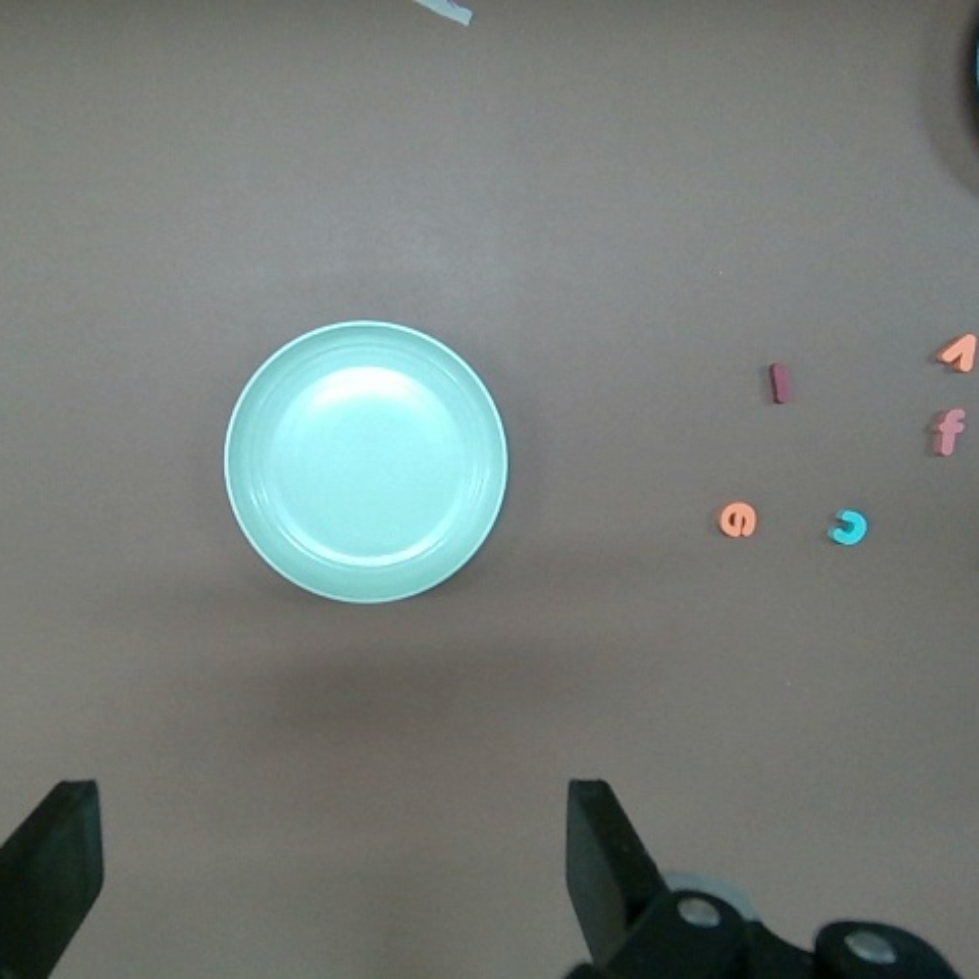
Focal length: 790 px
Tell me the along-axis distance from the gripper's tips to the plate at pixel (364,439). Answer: 41.7 centimetres
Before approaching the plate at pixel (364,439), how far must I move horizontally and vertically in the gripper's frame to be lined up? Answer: left 0.6 centimetres, up 6.9 centimetres
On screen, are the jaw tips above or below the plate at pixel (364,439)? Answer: below
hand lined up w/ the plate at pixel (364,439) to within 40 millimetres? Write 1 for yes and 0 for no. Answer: 0
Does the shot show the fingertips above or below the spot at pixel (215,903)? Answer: above
